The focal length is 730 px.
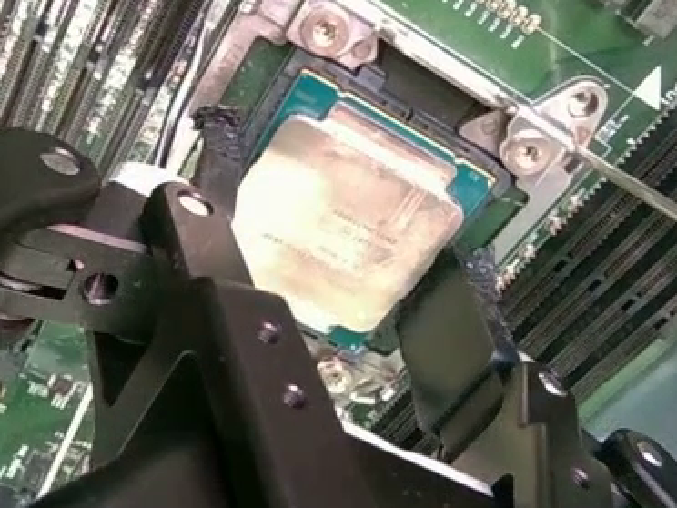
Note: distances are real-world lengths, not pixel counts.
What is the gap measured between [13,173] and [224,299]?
3.4cm

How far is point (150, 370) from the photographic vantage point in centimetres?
9.5

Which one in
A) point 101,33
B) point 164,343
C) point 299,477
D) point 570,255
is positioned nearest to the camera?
point 299,477

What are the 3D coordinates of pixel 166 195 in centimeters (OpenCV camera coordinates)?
(-2.6, -0.9, 10.7)

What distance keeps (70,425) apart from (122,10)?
115 mm

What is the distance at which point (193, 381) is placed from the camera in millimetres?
84

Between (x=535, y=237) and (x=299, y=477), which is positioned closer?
(x=299, y=477)

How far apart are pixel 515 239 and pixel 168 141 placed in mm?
77

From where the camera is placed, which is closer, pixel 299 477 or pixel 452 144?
pixel 299 477

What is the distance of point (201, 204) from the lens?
111mm

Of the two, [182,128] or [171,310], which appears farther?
[182,128]

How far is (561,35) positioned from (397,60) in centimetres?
3.0

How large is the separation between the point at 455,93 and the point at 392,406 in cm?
8.3

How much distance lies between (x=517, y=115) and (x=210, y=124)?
5.8 cm

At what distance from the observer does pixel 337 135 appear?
13.7cm

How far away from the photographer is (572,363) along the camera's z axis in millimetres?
180

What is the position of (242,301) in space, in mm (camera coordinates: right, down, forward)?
(-12, 6, 88)

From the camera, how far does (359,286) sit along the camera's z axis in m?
0.15

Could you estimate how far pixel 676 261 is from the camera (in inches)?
6.45

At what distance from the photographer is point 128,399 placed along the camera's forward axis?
0.10 meters

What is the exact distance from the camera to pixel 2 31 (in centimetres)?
12.8

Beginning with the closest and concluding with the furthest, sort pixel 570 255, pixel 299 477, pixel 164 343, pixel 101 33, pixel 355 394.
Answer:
pixel 299 477
pixel 164 343
pixel 101 33
pixel 570 255
pixel 355 394

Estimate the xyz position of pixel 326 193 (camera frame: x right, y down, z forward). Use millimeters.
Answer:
(-3, -12, 143)
